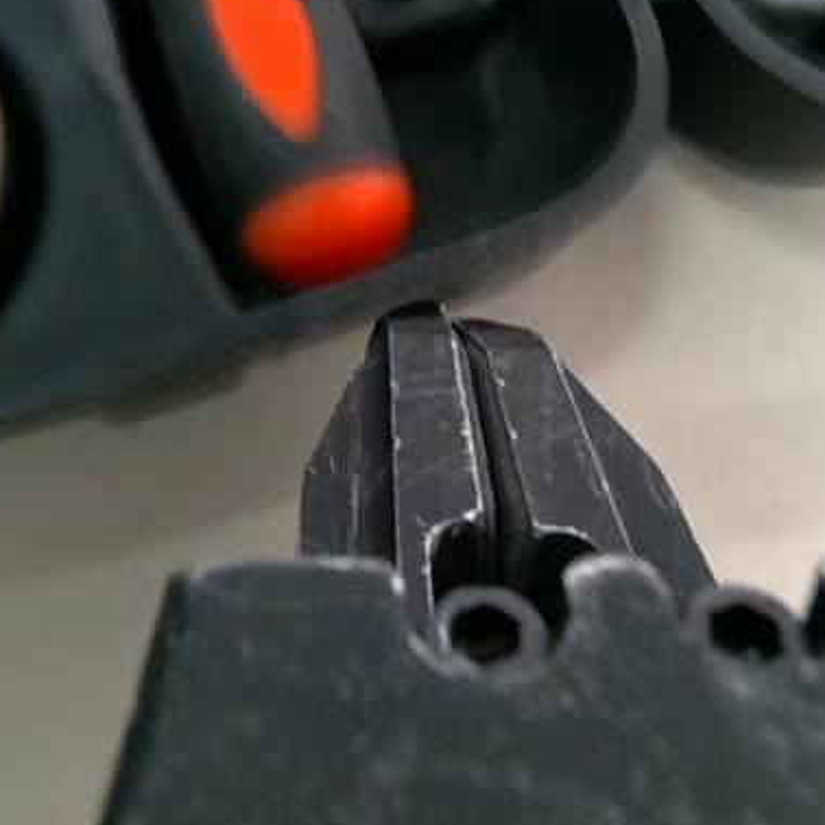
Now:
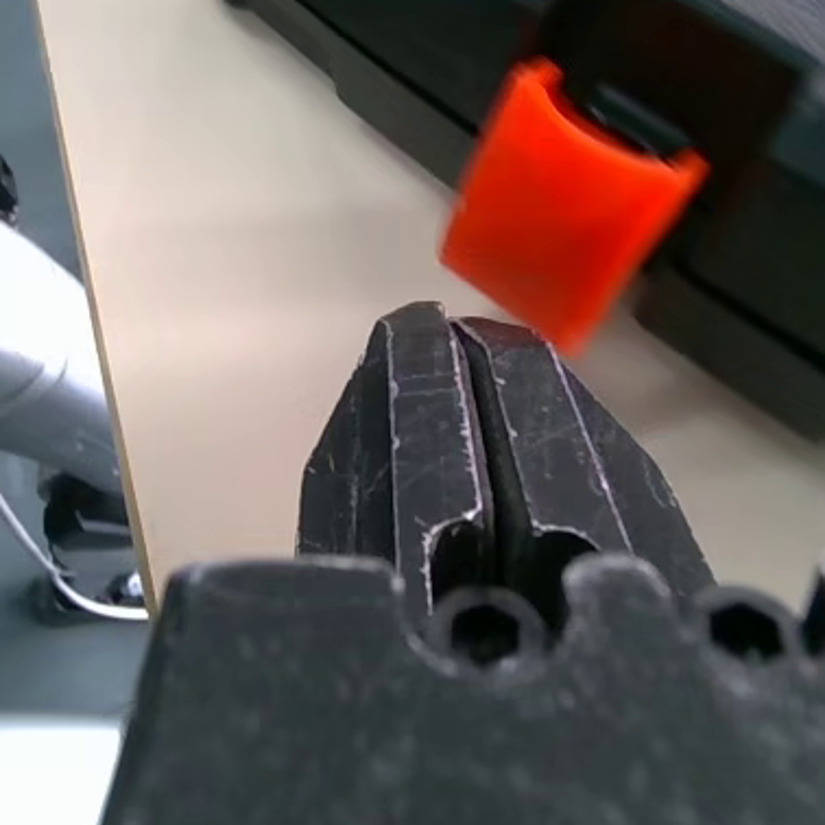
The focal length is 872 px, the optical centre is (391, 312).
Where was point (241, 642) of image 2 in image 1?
on the gripper
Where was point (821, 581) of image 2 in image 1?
on the gripper
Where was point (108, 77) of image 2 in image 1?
out of view
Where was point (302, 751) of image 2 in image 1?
on the gripper
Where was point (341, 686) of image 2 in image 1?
on the gripper
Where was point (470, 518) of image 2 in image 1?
on the gripper
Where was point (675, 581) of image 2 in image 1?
on the gripper
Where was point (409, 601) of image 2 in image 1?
on the gripper
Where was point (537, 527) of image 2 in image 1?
on the gripper
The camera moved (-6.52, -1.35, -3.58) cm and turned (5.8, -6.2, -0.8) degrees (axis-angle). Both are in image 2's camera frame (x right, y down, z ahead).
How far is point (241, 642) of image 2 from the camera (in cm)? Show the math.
Same point in image 1: it moves with the camera, so can't triangulate
Estimated depth ≈ 5.0 cm
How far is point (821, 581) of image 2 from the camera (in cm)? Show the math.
Same point in image 1: it moves with the camera, so can't triangulate
Estimated depth ≈ 5.5 cm
